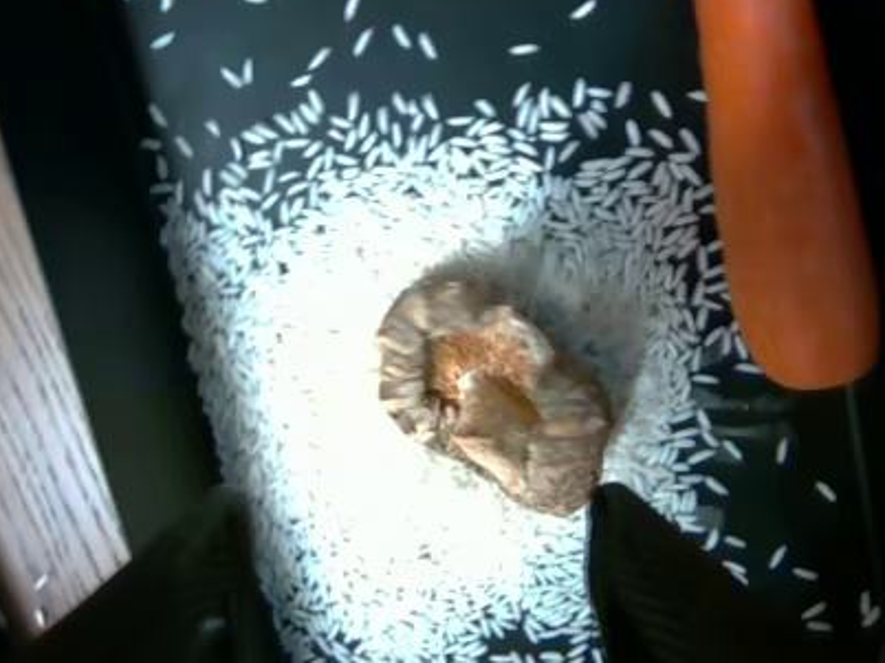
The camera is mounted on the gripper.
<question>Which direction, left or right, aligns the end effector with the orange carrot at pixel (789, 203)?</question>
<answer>Right.</answer>
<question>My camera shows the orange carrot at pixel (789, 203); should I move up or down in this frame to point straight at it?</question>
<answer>Up.</answer>
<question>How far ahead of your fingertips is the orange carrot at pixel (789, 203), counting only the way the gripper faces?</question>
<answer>73 mm.</answer>
